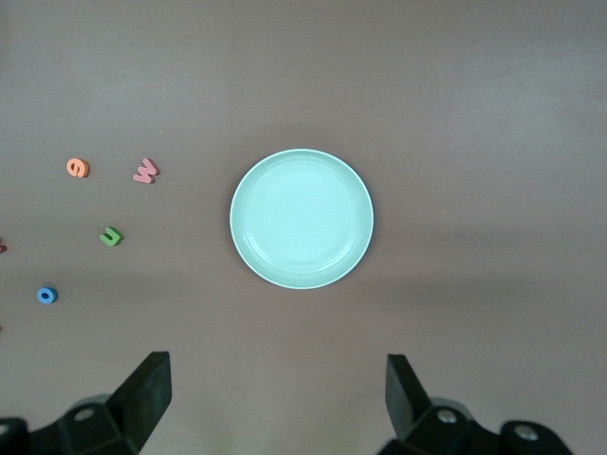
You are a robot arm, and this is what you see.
- How far is it, along the gripper's heading, from the fingertips to the blue plate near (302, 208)?
(A) 3.2 in
(B) 14.5 in
(C) 30.9 in
(D) 6.8 in
- B
- Which way is the blue plate from the fingertips, left or right, and how far in inches?
- 0.3 in right.
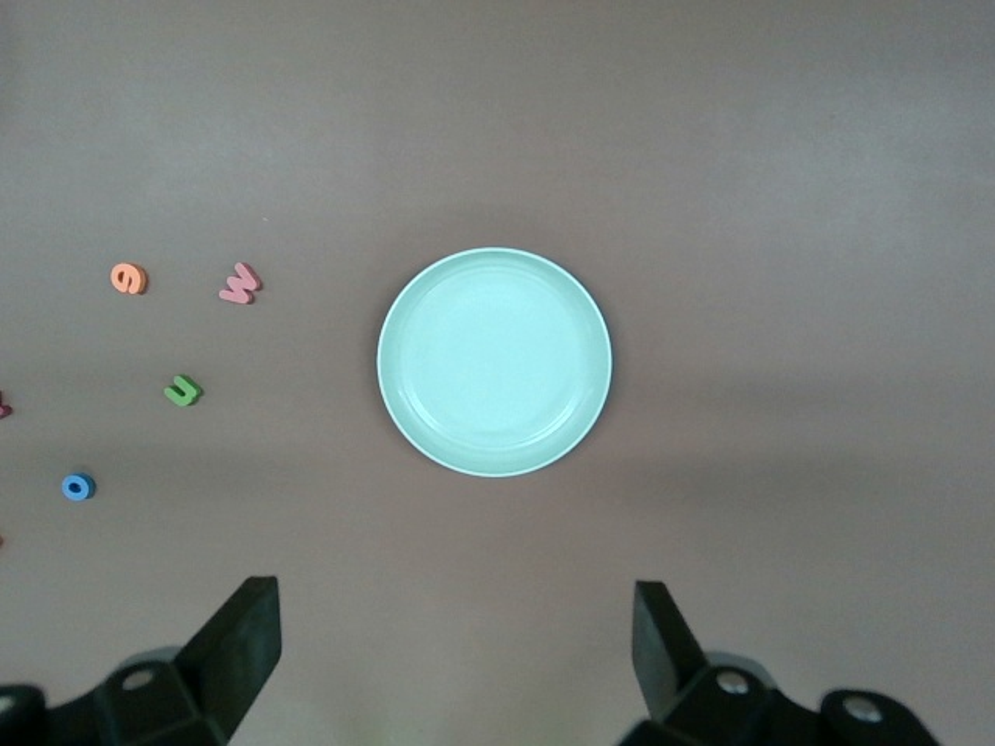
- How far is it, along the gripper's heading, from the fingertips to the blue plate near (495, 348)?
(A) 31.3 in
(B) 14.5 in
(C) 67.5 in
(D) 6.7 in
- B
- Which way is the blue plate from the fingertips, left or right, and how far in inches?
- 0.3 in right.
